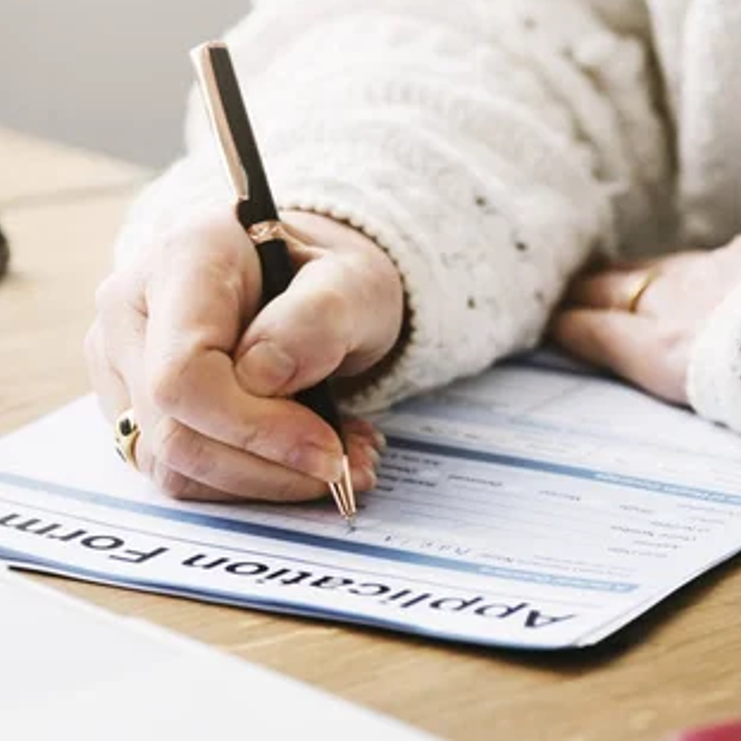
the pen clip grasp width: 4 mm
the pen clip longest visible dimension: 42 mm
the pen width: 9 mm
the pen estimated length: 133 mm
